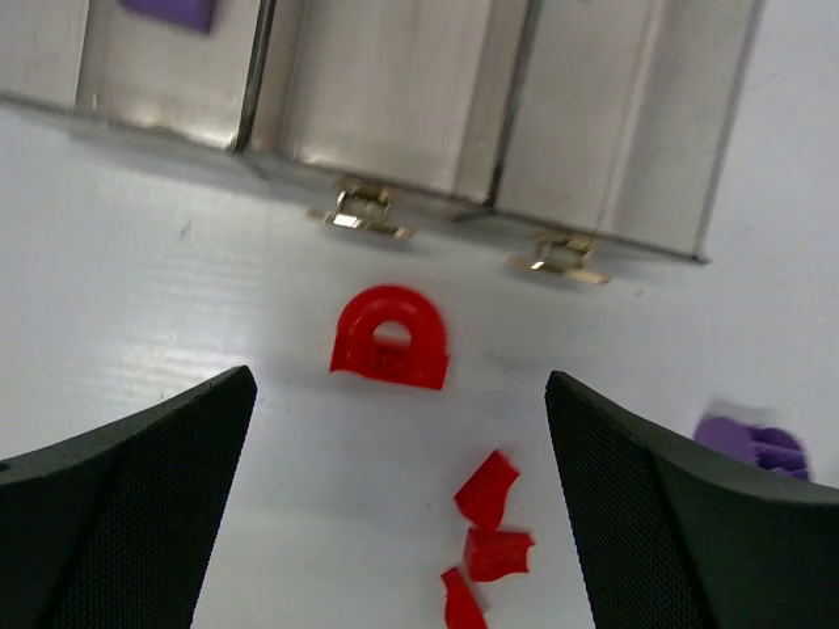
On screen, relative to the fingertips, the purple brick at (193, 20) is higher.
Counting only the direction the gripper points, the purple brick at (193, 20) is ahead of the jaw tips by 12.5 centimeters.
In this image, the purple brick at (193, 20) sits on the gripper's left.
